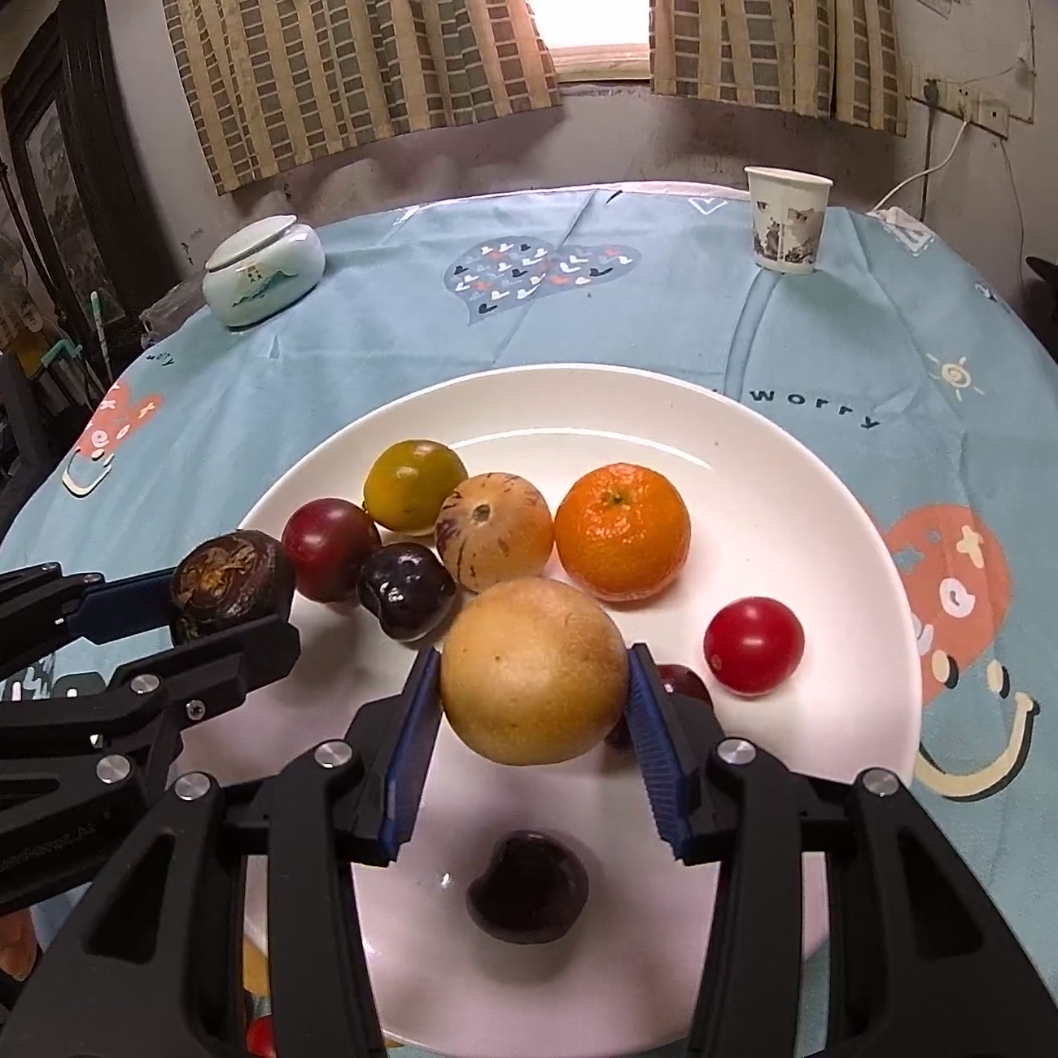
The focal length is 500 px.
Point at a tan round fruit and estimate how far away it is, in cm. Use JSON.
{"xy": [536, 666], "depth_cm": 10.1}
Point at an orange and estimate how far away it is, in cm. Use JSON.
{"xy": [622, 526], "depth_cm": 15.1}
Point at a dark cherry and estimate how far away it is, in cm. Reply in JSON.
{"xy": [532, 890], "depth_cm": 10.1}
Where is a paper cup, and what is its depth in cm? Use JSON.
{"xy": [789, 203], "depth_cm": 28.0}
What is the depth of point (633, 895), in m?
0.12
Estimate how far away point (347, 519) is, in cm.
17.5
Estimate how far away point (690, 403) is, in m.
0.20
